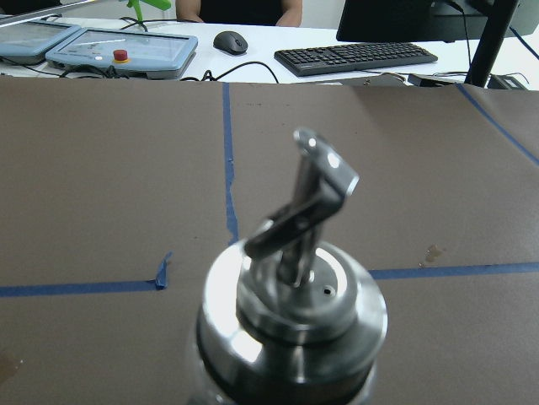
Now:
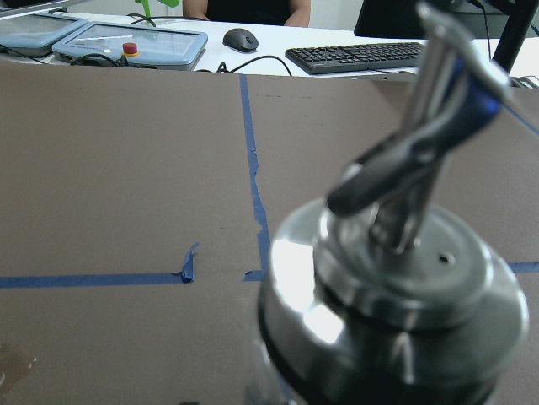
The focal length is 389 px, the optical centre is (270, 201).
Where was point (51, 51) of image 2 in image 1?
[45, 59]
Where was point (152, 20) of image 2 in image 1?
[144, 24]
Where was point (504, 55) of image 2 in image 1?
[485, 54]
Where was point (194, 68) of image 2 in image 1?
[183, 74]
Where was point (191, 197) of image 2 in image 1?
[169, 207]
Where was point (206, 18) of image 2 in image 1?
[199, 20]
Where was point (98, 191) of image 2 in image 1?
[83, 204]
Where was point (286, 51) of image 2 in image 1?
[275, 53]
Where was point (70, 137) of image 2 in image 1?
[58, 150]
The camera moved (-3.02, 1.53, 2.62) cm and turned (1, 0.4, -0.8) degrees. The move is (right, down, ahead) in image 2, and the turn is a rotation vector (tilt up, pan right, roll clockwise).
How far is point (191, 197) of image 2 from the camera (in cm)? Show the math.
Same point in image 1: (169, 207)
Lens distortion: small
Without the rotation = (169, 207) rotated by (-1, -0.4, 0.8) degrees = (166, 212)
Disparity in x = 166 − 191 = -25 px
Pixels from centre = 166 − 270 = -104 px
Depth = (focal length × move right − pixels from centre × move ahead) / disparity = (389 × (-3.02) − (-104) × 2.62) / (-25) = (-1174.78 − (-272.48)) / (-25) = -902.3 / (-25) = 36.1 cm
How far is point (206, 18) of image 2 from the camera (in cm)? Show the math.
Same point in image 1: (199, 20)
Lens distortion: small
Without the rotation = (199, 20) rotated by (-1, -0.4, 0.8) degrees = (199, 27)
Disparity in y = 27 − 18 = 9 px, too small to triangulate
Depth by eye ≈ 144.8 cm
